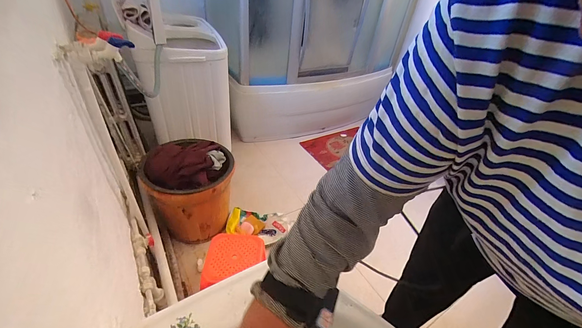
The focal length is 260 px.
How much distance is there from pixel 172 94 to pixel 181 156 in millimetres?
388

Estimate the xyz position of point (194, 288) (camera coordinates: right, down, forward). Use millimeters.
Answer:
(-428, 554, 1175)

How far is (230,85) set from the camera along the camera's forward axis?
5.018 feet

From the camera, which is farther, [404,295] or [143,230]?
[143,230]

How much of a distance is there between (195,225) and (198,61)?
744 mm

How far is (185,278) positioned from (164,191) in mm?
412

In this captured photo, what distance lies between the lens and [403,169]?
0.262 m

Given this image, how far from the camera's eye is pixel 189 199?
106.5 cm

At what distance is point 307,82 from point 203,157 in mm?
981

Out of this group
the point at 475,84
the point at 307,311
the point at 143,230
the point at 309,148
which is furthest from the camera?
the point at 309,148

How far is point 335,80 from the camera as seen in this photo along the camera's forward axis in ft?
6.403

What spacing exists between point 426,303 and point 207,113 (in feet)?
4.559

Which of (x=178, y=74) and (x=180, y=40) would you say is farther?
(x=180, y=40)

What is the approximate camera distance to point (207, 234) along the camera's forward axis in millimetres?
1303

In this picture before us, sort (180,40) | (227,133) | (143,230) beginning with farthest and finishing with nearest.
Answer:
(227,133), (180,40), (143,230)

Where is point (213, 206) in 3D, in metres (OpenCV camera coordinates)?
(-0.347, 0.188, 1.186)

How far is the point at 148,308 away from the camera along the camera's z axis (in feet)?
2.531

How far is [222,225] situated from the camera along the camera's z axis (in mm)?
1327

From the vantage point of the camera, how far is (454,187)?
0.980 feet

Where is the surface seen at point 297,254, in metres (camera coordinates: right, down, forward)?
(0.008, 0.113, 0.330)

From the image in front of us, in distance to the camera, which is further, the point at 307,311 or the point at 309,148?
the point at 309,148

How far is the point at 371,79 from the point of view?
84.50 inches

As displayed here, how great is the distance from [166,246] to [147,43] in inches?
34.99
